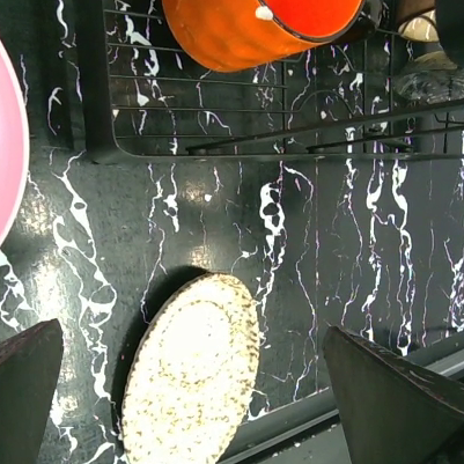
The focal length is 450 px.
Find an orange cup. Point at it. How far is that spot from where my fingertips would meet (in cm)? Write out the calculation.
Where the fingertips would meet: at (195, 334), depth: about 14.9 cm
Orange cup: at (227, 31), depth: about 23.6 cm
Ahead = object depth - fingertip depth = 23.6 - 14.9 = 8.7 cm
Right of the fingertips: about 1.5 cm
Down from the fingertips: about -14.8 cm
Distance = sqrt(ahead^2 + right^2 + down^2) = sqrt(8.7^2 + 1.5^2 + (-14.8)^2) = 17.2 cm
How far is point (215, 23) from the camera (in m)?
0.24
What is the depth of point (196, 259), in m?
0.34
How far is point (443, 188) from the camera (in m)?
0.50
